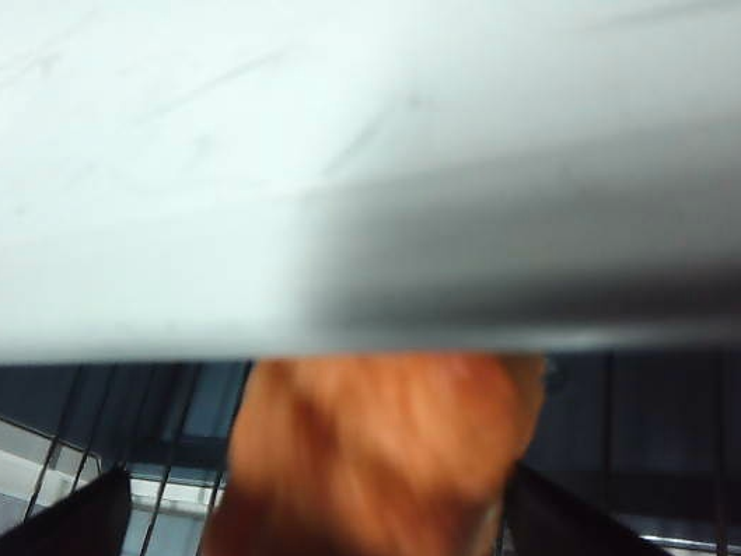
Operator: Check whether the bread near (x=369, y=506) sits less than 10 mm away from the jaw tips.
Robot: Nope.
